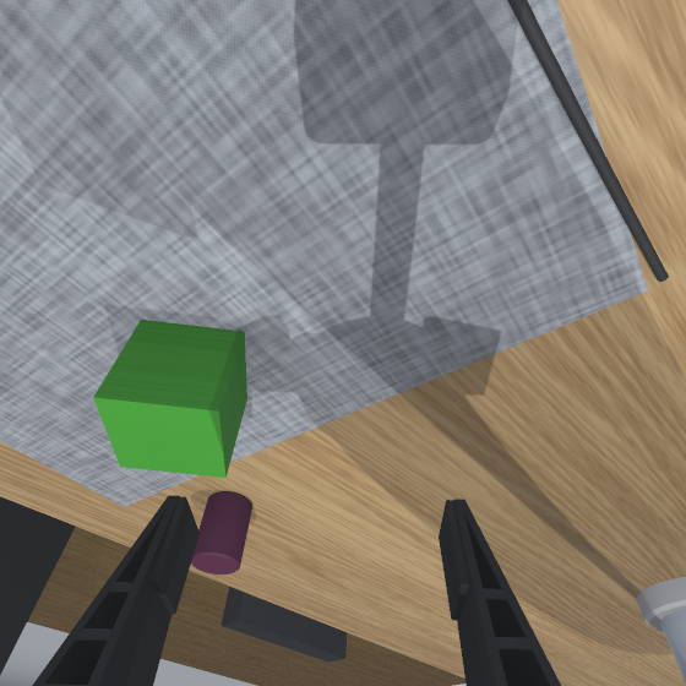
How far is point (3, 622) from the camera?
1.113 metres

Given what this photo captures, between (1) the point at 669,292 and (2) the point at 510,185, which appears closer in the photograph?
(2) the point at 510,185

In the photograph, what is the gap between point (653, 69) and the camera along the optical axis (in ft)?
0.481

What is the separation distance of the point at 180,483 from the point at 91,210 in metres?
0.213

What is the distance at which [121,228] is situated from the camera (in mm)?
194

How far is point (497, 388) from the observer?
0.249 meters

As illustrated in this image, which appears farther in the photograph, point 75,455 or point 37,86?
point 75,455

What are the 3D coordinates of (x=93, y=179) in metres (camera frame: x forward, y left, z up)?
(0.180, 0.099, 0.065)

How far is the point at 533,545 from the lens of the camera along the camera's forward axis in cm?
37.1

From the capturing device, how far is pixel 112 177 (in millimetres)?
179

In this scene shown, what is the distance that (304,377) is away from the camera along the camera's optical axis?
25.0 cm

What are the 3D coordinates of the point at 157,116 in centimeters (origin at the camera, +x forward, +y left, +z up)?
(16.3, 6.7, 8.2)

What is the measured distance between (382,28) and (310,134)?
4.0 centimetres

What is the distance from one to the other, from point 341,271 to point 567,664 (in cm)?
66.0

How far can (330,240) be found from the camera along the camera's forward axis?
7.60 inches

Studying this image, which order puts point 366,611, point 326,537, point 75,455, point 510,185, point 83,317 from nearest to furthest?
point 510,185, point 83,317, point 75,455, point 326,537, point 366,611

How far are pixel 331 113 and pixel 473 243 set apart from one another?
0.254ft
